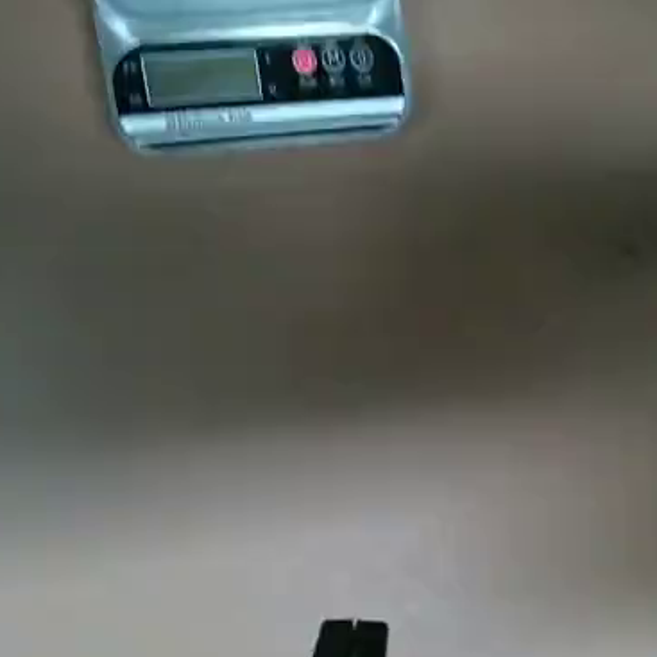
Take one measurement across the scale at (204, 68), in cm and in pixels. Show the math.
Actual size ≈ 14.6 cm
Opposite edges: (106, 72), (407, 72)
Apparent size = 407 - 106 = 301 px
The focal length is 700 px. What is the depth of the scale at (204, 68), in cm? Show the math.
Distance from the camera = focal length × actual size / apparent size = 700 × 14.6 / 301 = 34.0 cm
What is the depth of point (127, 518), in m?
0.370
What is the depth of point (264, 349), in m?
0.375
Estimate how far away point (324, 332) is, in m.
0.381
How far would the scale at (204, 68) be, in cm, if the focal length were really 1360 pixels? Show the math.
Distance from the camera = focal length × actual size / apparent size = 1360 × 14.6 / 301 = 66.0 cm
